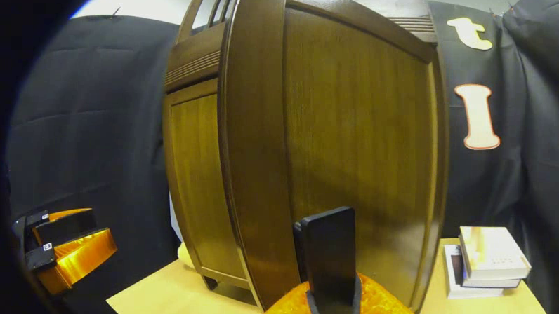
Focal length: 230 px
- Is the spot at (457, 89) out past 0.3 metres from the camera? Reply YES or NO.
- YES
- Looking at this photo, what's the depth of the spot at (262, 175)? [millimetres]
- Somewhere near 93 millimetres.
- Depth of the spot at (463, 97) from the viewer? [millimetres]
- That's 439 millimetres.
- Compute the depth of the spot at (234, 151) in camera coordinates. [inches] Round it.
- About 3 inches.
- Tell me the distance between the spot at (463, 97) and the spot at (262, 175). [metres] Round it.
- 0.63 metres or so.
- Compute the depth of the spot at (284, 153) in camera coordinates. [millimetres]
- Around 99 millimetres.
